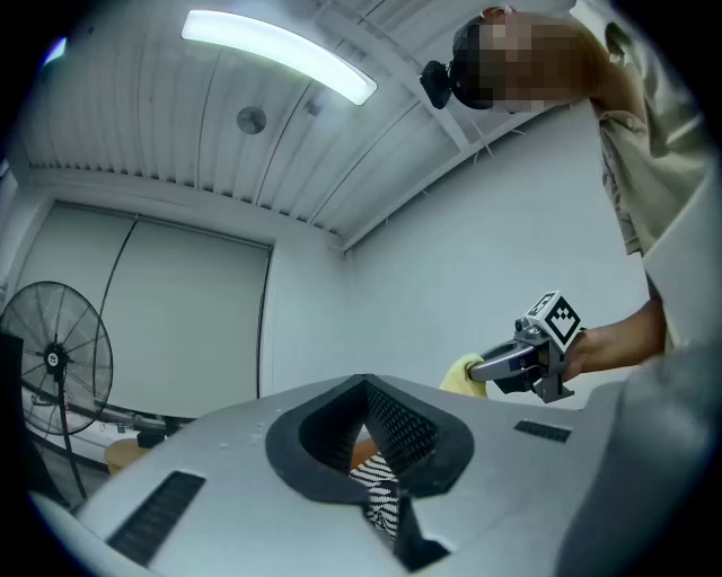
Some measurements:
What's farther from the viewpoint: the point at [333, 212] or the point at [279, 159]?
As for the point at [333, 212] and the point at [279, 159], the farther away is the point at [333, 212].
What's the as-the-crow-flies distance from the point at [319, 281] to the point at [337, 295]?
The estimated distance from the point at [337, 295] to the point at [319, 281] is 0.30 m.
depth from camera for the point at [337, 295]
In this image, the depth of the point at [337, 295] is roughly 2.14 m.
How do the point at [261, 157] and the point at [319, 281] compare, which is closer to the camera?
Depth-wise, of the point at [261, 157] and the point at [319, 281], the nearer is the point at [261, 157].
